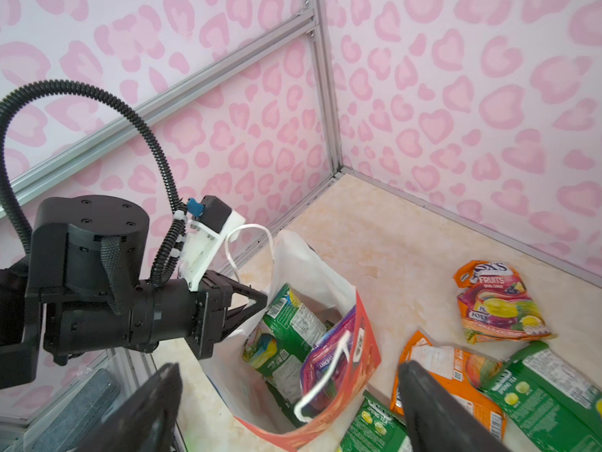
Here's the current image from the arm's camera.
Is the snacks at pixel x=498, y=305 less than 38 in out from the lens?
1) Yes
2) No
1)
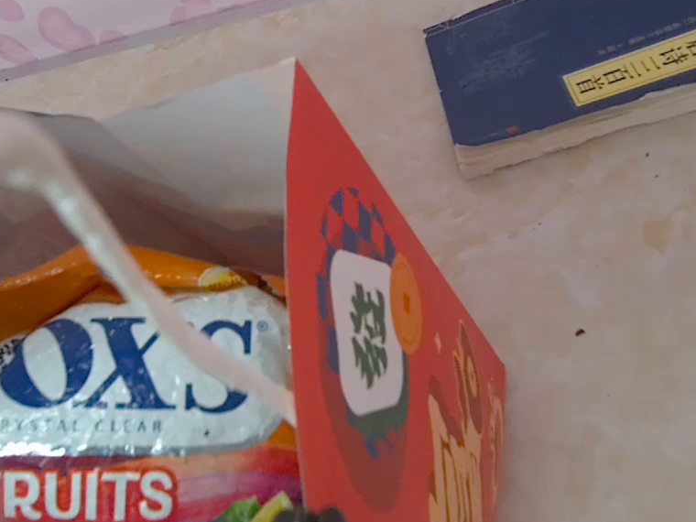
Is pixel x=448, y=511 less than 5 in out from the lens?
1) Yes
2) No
2)
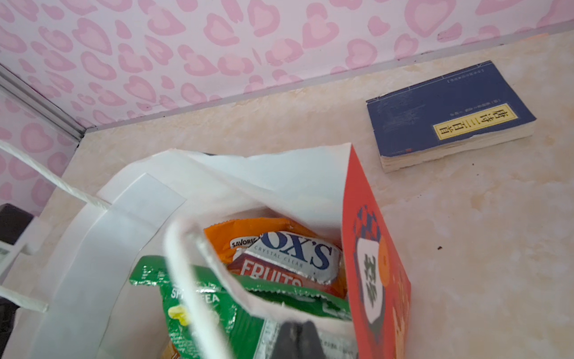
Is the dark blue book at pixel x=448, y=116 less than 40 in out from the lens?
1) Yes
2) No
1)
